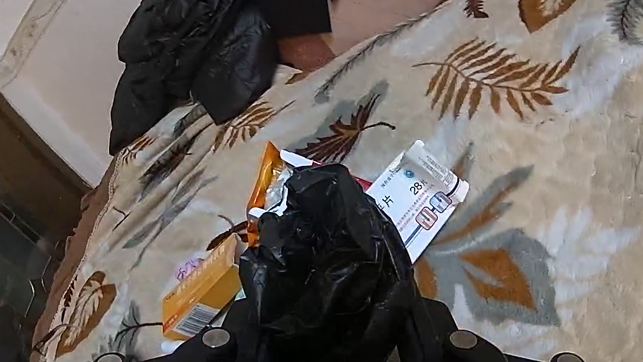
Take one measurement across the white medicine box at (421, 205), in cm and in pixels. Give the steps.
True size ≈ 5.1 cm
Edges: (383, 171), (443, 225)
Size in pixels = sqrt((443 - 383)^2 + (225 - 171)^2) = 81 px
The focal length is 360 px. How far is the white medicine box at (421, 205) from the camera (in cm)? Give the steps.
Depth = focal length * true size / size in pixels = 360 * 5.1 / 81 = 22.7 cm
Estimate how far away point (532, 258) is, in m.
0.178
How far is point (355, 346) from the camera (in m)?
0.090
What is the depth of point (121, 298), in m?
0.376
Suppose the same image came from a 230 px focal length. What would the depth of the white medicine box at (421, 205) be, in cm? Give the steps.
Depth = focal length * true size / size in pixels = 230 * 5.1 / 81 = 14.5 cm
